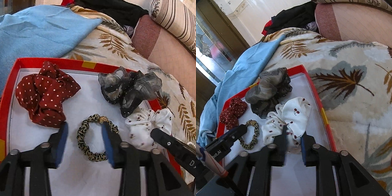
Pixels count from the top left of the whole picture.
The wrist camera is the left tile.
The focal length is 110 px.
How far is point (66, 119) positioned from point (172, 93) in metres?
0.370

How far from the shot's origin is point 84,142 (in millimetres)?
119

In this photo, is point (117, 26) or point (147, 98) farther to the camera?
point (117, 26)

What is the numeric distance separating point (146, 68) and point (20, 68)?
0.351 metres

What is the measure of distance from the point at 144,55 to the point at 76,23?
1.092 feet

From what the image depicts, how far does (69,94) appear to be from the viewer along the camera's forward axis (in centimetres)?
14.1

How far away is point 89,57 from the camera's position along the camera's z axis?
242mm

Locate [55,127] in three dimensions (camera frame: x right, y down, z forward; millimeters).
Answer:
(-49, 35, 117)

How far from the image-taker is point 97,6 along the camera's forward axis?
0.418 m

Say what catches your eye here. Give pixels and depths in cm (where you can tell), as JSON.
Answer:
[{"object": "red-rimmed tray", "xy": [4, 112], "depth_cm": 8.9}, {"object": "dotted maroon scrunchie", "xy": [46, 93], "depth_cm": 10.6}, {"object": "leopard-print hair tie", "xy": [96, 137]}]

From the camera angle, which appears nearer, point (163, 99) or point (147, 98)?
point (147, 98)

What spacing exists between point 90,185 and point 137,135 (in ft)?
0.309

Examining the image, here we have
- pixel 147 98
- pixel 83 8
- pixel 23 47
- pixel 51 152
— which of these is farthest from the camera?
pixel 83 8

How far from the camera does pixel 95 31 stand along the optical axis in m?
0.343

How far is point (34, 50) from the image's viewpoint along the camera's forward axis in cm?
17.4

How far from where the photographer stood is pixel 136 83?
0.138 metres

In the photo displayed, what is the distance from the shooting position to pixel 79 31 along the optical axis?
28.1 cm

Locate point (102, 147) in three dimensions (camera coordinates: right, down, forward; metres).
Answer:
(0.008, 0.064, 0.129)
